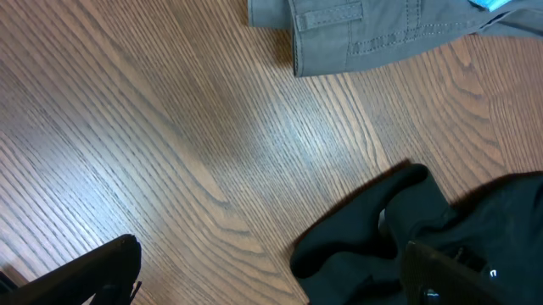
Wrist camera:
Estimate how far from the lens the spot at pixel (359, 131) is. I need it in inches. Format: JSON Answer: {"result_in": 10.8}
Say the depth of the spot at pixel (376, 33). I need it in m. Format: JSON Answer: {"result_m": 0.194}
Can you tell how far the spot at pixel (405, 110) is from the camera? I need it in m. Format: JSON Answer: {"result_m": 0.279}
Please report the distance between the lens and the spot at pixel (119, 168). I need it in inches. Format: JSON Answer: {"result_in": 9.6}
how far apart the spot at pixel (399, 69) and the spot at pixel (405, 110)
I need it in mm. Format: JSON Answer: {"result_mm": 42}
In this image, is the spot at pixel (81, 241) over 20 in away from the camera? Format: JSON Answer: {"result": false}
